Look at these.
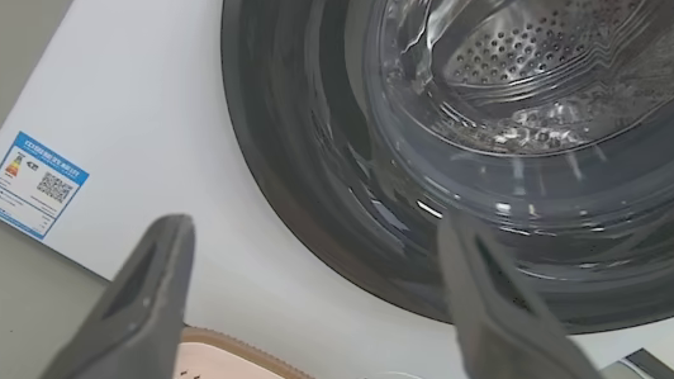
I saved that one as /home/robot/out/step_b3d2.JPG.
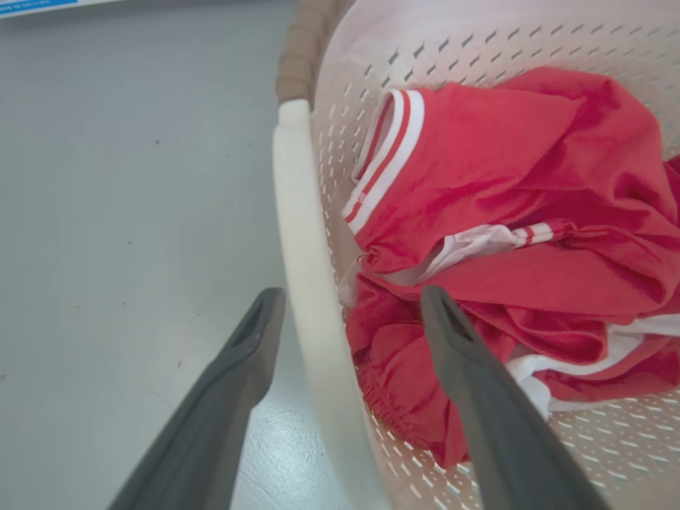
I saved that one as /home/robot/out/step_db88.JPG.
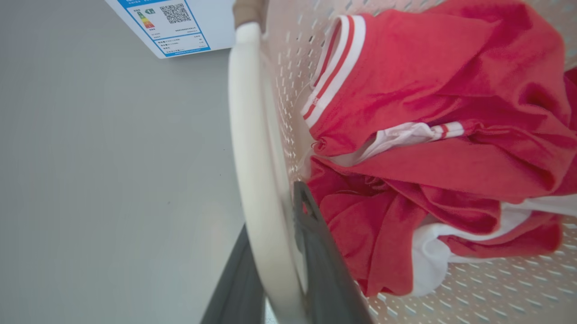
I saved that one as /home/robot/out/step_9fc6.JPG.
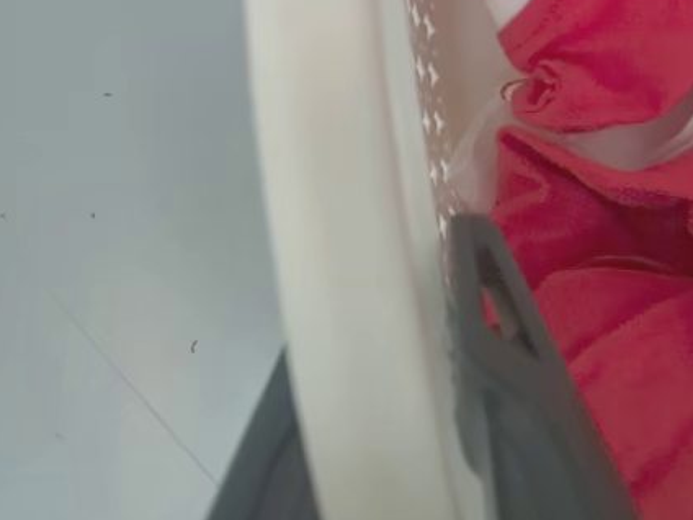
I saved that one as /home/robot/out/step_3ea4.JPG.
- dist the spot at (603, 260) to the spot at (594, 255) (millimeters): 2
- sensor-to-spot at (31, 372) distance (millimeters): 241
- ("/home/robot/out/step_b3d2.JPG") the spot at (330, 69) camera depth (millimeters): 510
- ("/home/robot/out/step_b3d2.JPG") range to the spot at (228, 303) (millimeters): 705
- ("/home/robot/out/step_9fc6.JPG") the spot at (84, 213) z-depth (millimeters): 217
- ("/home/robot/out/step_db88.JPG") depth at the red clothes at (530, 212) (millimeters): 196
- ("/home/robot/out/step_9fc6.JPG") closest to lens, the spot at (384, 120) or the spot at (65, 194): spot at (384, 120)
